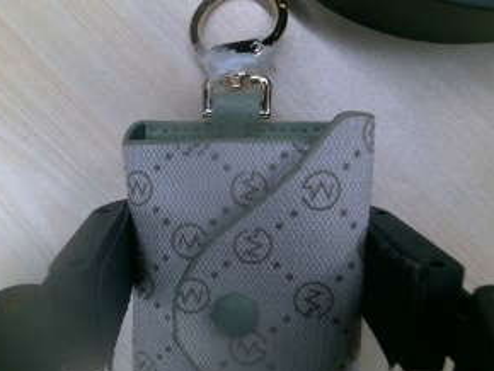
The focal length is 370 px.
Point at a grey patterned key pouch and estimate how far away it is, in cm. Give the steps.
Location: (247, 186)
Endpoints: (138, 241), (361, 241)
Size in the image = 361 - 138 = 223 px
Actual size ≈ 4.6 cm
Distance from the camera = focal length · actual size / size in the image = 370 · 4.6 / 223 = 7.6 cm
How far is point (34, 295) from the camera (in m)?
0.068
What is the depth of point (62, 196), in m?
0.132
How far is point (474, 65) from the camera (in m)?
0.105
